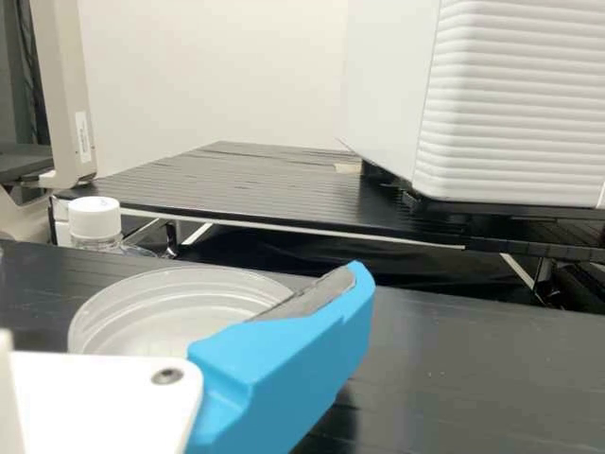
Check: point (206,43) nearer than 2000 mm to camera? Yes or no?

Yes.

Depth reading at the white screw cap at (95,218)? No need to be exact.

About 360 mm.

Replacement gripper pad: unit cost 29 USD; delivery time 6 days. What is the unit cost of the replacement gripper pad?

The unit cost is 29 USD.

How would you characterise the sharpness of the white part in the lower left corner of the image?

It appears somewhat blurred, particularly at the left edge.

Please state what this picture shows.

The picture shows a blue gripper finger in front of a round, clear dish on a dark surface, with a white-capped bottle and a large white ribbed object behind.

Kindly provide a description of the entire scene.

A blue gripper finger with a grey pad extends over a dark surface, beside a round, clear, shallow dish. A clear bottle with a white cap stands behind the dish on the left. In the background, a large white object with a ribbed side rests on a black platform in front of a plain, pale wall.

